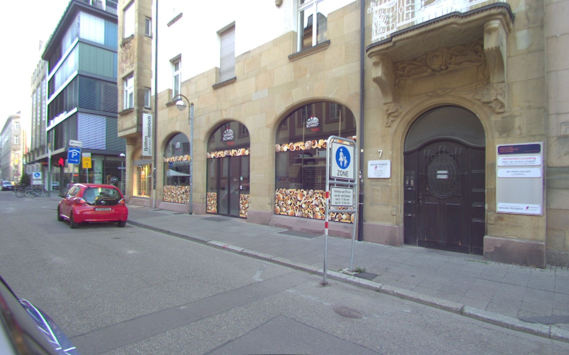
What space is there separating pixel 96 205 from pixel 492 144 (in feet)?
35.4

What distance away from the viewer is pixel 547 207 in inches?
191

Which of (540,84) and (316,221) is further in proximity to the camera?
(316,221)

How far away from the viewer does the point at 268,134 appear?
9.49m

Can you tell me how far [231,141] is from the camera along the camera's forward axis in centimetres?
1111

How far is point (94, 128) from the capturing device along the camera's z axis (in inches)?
1080

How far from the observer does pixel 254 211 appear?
981 centimetres

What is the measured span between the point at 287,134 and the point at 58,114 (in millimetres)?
34085

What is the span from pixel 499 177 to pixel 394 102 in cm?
248

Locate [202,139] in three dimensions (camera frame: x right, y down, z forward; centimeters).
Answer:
(-321, -150, 1225)

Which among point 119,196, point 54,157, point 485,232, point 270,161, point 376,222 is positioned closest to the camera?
point 485,232

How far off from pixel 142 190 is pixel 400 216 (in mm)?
15831

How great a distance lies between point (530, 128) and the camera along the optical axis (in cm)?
500

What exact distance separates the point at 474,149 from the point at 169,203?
13000mm

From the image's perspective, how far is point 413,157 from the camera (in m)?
6.62

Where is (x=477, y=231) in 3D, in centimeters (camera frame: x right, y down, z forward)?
(382, 104, 572)

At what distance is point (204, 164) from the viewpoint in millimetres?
12319

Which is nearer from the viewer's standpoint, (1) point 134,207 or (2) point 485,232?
(2) point 485,232

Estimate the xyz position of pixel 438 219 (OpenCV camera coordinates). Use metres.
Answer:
(3.35, 0.88, 6.26)

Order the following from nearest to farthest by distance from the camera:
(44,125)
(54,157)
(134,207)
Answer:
(134,207)
(54,157)
(44,125)

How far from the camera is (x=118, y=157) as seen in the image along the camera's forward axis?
25.2 metres

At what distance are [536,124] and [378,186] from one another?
117 inches

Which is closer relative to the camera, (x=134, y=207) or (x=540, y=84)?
(x=540, y=84)
